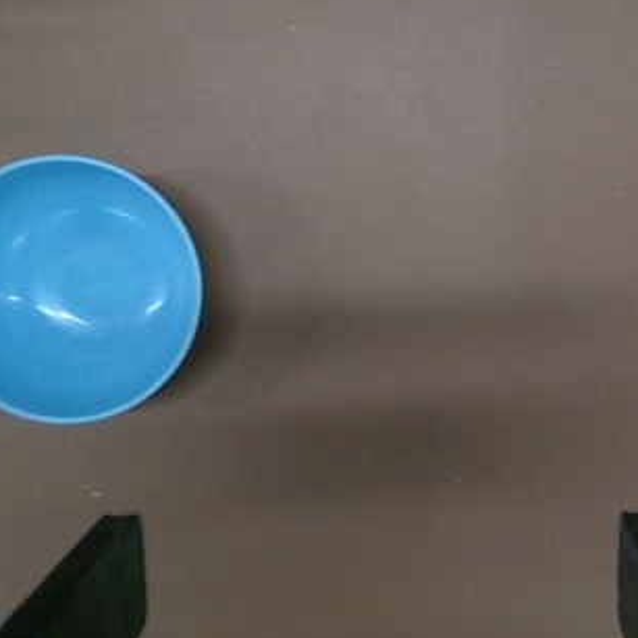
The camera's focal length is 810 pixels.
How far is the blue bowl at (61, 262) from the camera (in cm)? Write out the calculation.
True span ≈ 13.6 cm
Edges: (63, 156), (63, 422)
Span in the image = 422 - 156 = 266 px
Distance = focal length * true span / span in the image = 810 * 13.6 / 266 = 41.4 cm
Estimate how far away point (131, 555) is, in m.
0.146
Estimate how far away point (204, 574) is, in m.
0.464
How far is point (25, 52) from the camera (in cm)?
44.2
